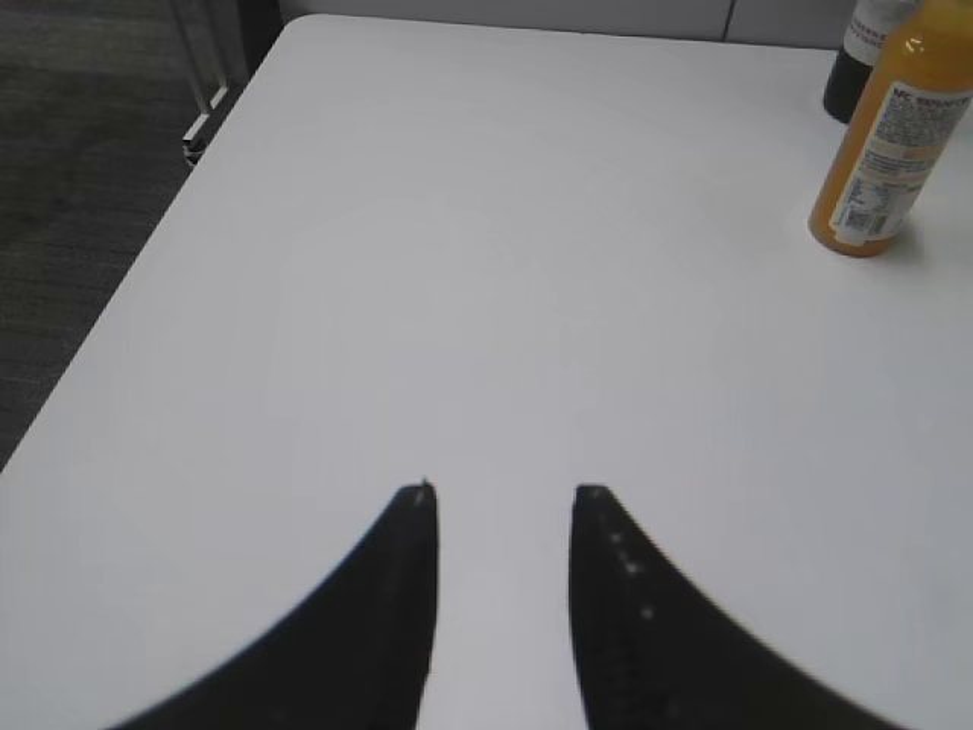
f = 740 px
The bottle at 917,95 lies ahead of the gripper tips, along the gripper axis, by 316 mm.
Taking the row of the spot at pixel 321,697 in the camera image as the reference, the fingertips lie above it.
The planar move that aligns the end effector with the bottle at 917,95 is 220 mm to the right and 57 mm up.
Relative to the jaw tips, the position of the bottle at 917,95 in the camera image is higher.
